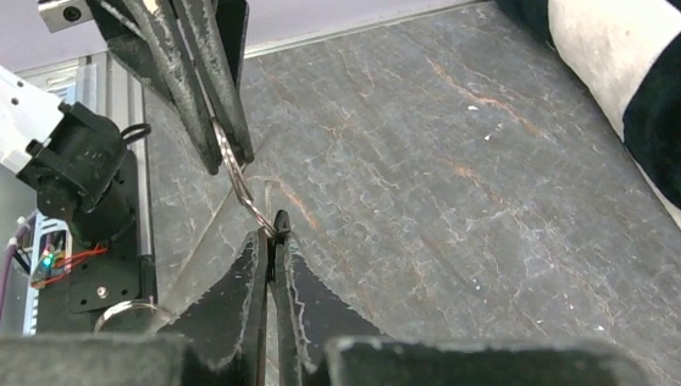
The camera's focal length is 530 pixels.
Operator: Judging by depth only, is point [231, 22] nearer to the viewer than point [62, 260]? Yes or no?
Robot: Yes.
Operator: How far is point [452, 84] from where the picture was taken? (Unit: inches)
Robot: I'd say 25.7 inches.
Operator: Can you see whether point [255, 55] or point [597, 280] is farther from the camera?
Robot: I think point [255, 55].
